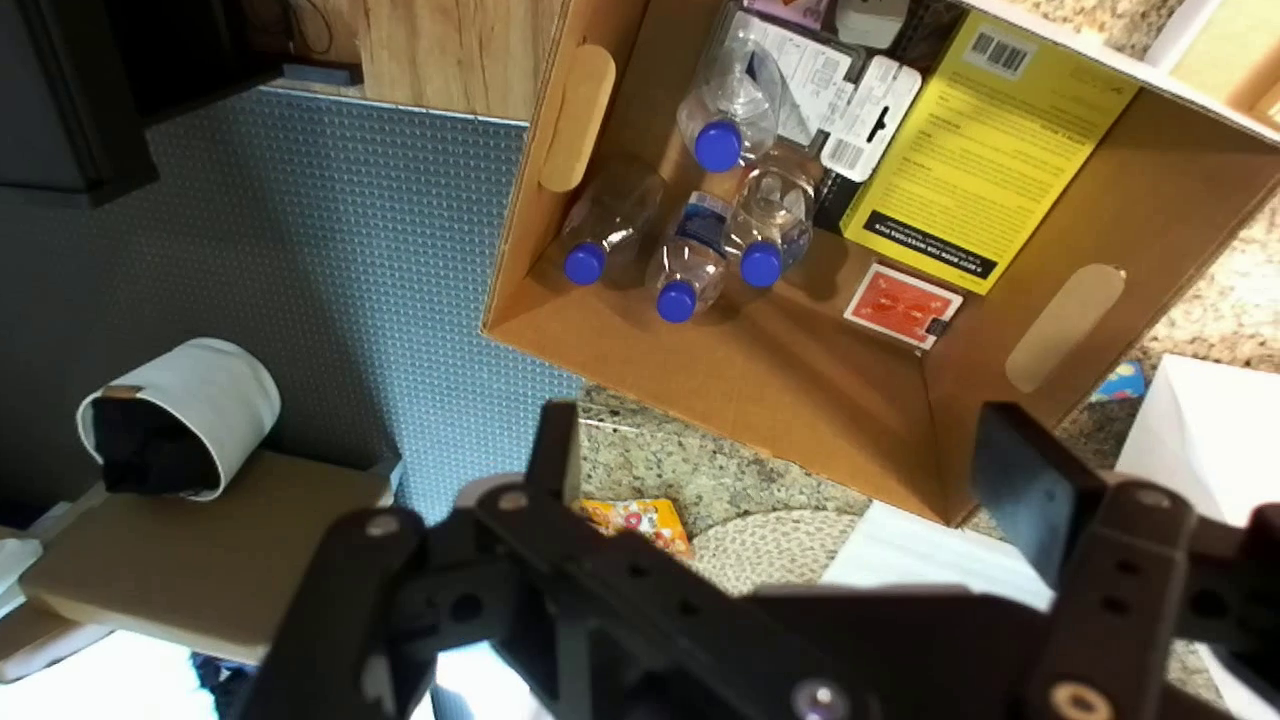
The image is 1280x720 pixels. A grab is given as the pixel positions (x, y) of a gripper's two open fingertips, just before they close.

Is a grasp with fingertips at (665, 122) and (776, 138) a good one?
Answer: Yes

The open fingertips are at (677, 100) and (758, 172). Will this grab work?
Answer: Yes

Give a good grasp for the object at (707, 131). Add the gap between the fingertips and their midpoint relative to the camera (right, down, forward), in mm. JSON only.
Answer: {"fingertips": [[668, 104], [764, 175]], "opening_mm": 82, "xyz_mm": [49, -152, 504]}

